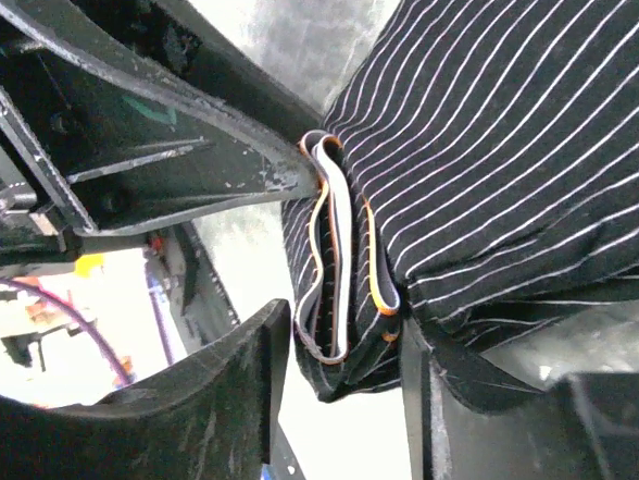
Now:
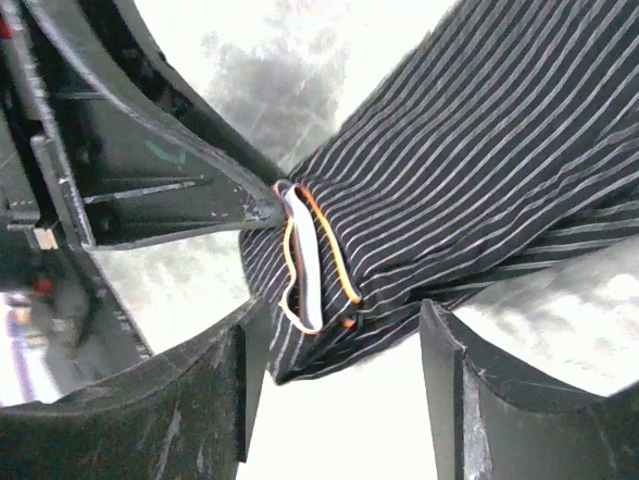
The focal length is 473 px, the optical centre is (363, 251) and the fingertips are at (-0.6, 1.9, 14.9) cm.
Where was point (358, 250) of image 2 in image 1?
[395, 239]
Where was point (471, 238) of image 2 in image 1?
[572, 223]
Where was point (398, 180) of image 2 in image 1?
[456, 115]
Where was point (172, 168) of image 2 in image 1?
[163, 129]
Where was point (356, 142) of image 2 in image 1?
[397, 59]
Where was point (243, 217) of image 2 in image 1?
[264, 187]
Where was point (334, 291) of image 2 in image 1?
[361, 297]
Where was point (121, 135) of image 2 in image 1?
[95, 92]
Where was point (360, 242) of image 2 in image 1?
[399, 225]
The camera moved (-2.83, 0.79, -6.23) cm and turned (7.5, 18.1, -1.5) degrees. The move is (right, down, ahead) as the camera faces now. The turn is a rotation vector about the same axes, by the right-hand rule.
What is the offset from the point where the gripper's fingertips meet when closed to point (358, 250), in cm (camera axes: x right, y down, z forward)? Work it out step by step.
Same point in image 1: (395, 239)
Lens distortion: small
With the camera's turn undone = (395, 239) rotated by (-7.5, -18.1, 1.5) degrees = (242, 301)
Disparity in x = 242 - 358 = -116 px
Pixels from centre = 242 - 363 = -121 px
Depth = (focal length * move right - pixels from centre * move ahead) / disparity = (473 * (-2.83) - (-121) * (-6.23)) / (-116) = (-1338.59 - 753.83) / (-116) = -2092.42 / (-116) = 18.0 cm
Right of the camera = (x - centre x) * depth / focal length = (358 - 363) * 18.0 / 473 = -0.2 cm
Down from the camera = (y - centre y) * depth / focal length = (250 - 251) * 18.0 / 473 = 0.0 cm
From the fingertips = (right, down, depth) - fingertips = (-0.2, 0.0, 18.0) - (-0.6, 1.9, 14.9) = (0.4, -1.9, 3.1) cm
Between the fingers? no
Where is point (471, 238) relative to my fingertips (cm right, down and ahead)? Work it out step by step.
Same point in image 1: (572, 223)
Lens distortion: small
With the camera's turn undone = (572, 223) rotated by (-7.5, -18.1, 1.5) degrees = (410, 288)
Disparity in x = 410 - 471 = -61 px
Pixels from centre = 410 - 363 = 47 px
Depth = (focal length * move right - pixels from centre * move ahead) / disparity = (473 * (-2.83) - 47 * (-6.23)) / (-61) = (-1338.59 - (-292.81)) / (-61) = -1045.78 / (-61) = 17.1 cm
Right of the camera = (x - centre x) * depth / focal length = (471 - 363) * 17.1 / 473 = 3.9 cm
Down from the camera = (y - centre y) * depth / focal length = (238 - 251) * 17.1 / 473 = -0.5 cm
From the fingertips = (right, down, depth) - fingertips = (3.9, -0.5, 17.1) - (-0.6, 1.9, 14.9) = (4.5, -2.4, 2.2) cm
Between the fingers? no
